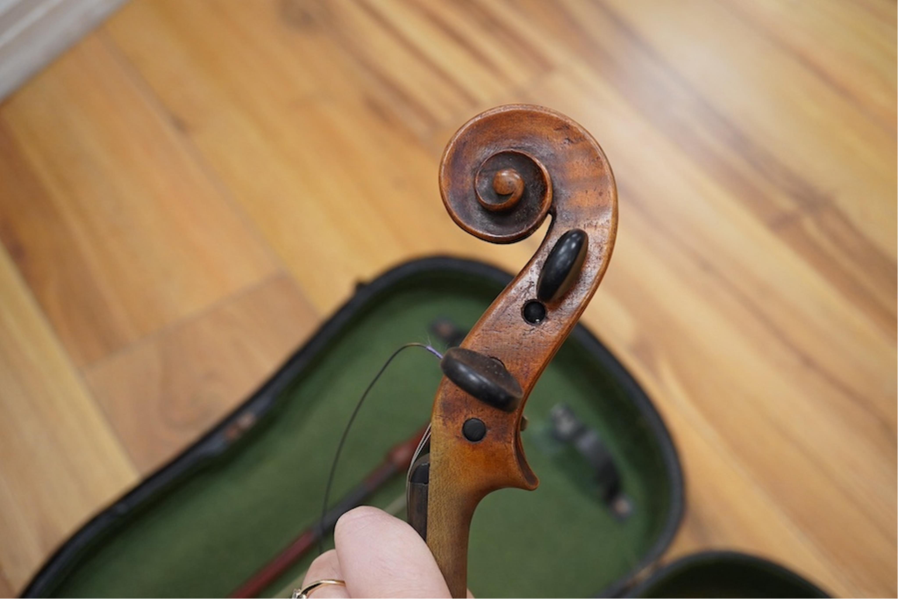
The black tuning peg @ (482, 378) is how far from the camera? The camera is 30.0 cm from the black tuning peg @ (482, 378).
